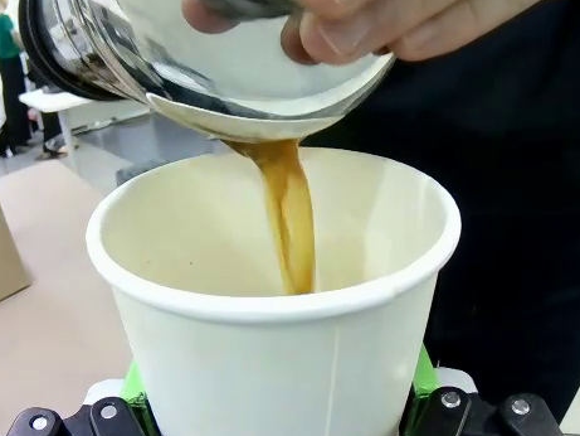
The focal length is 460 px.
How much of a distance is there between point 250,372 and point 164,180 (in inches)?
2.50

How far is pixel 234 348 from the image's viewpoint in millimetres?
69

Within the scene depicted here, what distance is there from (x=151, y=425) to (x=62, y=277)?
346mm

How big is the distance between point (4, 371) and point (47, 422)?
26.2 centimetres

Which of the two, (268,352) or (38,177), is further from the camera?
(38,177)

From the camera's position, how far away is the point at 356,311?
0.067 metres

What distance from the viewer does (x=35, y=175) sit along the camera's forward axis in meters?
0.675

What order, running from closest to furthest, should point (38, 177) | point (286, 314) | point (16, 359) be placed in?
1. point (286, 314)
2. point (16, 359)
3. point (38, 177)

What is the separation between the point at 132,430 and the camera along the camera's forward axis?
85 mm

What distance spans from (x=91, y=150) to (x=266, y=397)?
4.277m

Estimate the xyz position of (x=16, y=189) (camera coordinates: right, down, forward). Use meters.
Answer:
(-0.420, -0.045, 0.622)

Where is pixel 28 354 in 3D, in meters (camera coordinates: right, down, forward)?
(-0.197, 0.104, 0.298)

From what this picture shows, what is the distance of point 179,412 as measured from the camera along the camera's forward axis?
8.3 centimetres

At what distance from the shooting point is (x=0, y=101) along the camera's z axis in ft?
14.594

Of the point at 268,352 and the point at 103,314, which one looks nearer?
the point at 268,352

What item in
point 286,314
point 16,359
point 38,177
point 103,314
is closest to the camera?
point 286,314

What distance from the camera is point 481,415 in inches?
3.60

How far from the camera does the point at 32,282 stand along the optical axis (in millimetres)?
389

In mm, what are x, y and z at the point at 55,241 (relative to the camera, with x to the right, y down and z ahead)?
(-258, 26, 463)

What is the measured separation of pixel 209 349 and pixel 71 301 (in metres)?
0.341

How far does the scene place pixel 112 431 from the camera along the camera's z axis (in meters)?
0.084

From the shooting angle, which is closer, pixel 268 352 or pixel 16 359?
pixel 268 352
